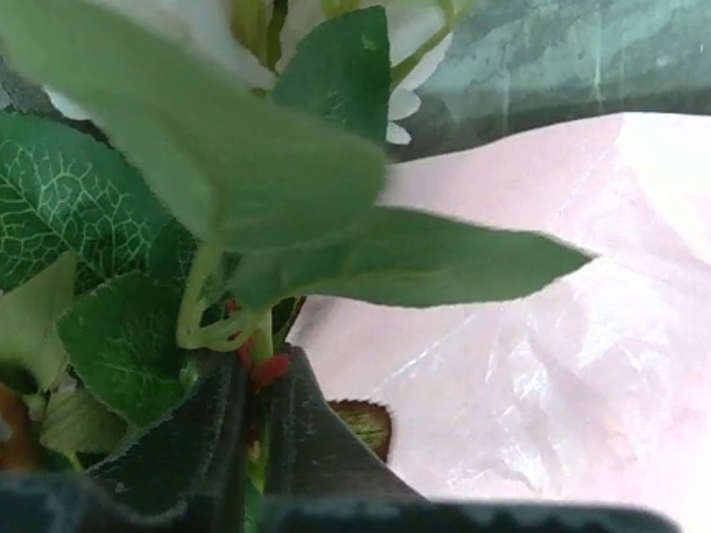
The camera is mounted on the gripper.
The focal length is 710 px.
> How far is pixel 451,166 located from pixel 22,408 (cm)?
around 10.2 cm
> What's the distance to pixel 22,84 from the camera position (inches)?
around 5.1 in
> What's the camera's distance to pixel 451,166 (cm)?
around 16.1 cm
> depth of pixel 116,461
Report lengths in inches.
around 3.2 in
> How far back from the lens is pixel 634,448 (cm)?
around 21.6 cm
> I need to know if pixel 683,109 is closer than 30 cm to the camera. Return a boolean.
true
